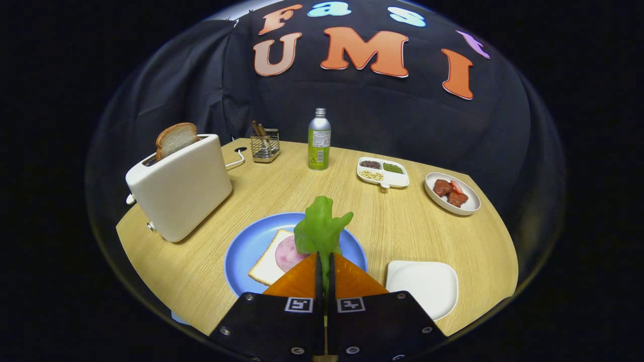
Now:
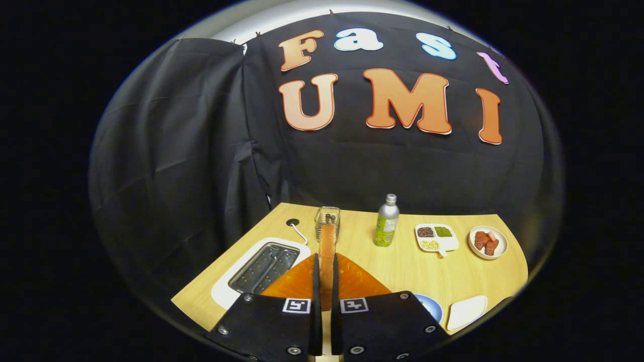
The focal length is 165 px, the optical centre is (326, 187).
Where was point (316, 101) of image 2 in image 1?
[280, 53]
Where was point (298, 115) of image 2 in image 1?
[264, 64]
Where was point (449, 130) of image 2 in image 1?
[405, 74]
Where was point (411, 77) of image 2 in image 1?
[369, 33]
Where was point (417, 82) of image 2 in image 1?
[375, 36]
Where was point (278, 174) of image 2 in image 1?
[245, 118]
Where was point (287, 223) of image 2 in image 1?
[235, 150]
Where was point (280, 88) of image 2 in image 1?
[254, 47]
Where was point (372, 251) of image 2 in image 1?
[302, 172]
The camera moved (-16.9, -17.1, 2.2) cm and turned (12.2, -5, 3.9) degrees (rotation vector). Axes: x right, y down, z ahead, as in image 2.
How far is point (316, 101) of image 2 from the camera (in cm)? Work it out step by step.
Match in image 1: (280, 53)
Lens distortion: too large to triangulate
Depth ~ 65.6 cm
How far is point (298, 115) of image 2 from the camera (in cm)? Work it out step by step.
Match in image 1: (264, 64)
Lens distortion: too large to triangulate
Depth ~ 72.6 cm
